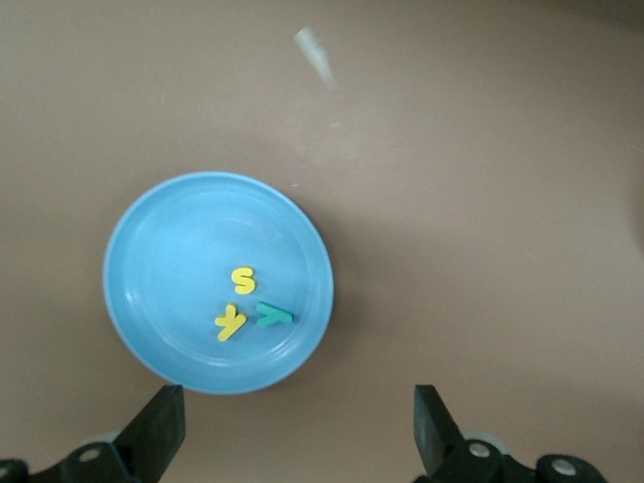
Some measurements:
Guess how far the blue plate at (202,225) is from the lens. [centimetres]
About 34.3 centimetres
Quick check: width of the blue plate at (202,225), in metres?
About 0.196 metres
